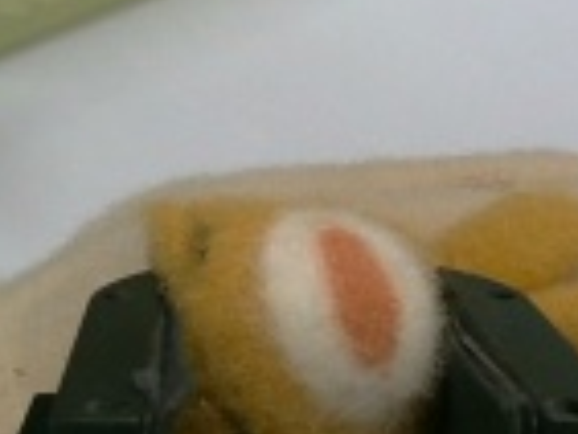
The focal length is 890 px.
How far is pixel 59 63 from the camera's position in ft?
1.146

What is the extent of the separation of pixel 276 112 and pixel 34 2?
0.106 meters

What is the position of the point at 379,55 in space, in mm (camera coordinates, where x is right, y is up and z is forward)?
(34, 62, 353)

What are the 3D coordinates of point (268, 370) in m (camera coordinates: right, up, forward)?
(-0.002, -0.015, 0.085)

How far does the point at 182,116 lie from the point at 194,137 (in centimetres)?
1.2

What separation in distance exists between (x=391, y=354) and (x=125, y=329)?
2.6cm

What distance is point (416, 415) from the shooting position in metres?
0.090

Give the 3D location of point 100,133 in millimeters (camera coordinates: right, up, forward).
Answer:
(-68, 30, 320)

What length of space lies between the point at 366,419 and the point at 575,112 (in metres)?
0.267

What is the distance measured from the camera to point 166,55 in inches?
13.91

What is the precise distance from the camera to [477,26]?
36.7 cm

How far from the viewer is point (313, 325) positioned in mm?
86

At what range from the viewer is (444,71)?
346mm

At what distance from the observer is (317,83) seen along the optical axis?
34.1 cm

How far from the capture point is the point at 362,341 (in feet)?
0.283

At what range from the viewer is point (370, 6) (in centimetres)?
37.8

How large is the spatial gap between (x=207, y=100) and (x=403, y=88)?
0.239 ft
